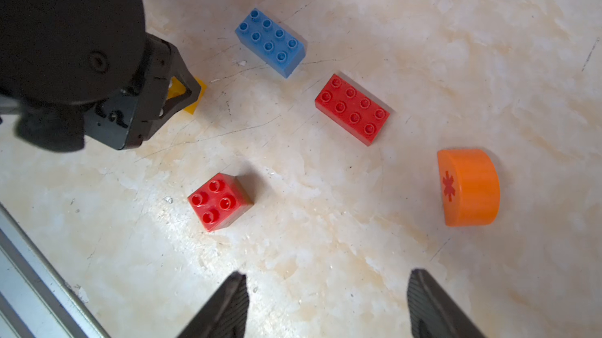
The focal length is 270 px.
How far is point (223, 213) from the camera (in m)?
0.217
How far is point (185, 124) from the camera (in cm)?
27.2
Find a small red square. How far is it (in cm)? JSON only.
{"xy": [219, 201], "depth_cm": 21.6}
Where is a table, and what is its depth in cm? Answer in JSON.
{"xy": [481, 46], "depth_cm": 28.5}
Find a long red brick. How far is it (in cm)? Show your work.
Location: (352, 109)
Opposite edges: (322, 88), (380, 130)
Size in the image = sqrt((380 - 322)**2 + (130 - 88)**2) = 72 px
Real size ~ 6.5 cm
Depth = focal length * real size / size in the image = 270 * 6.5 / 72 = 24.4 cm
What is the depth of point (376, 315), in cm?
23.6
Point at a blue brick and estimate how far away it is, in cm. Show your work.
Location: (269, 43)
Opposite edges: (244, 19), (298, 64)
Size in the image = sqrt((298 - 244)**2 + (64 - 19)**2) = 70 px
Real size ~ 6.9 cm
Depth = focal length * real size / size in the image = 270 * 6.9 / 70 = 26.6 cm
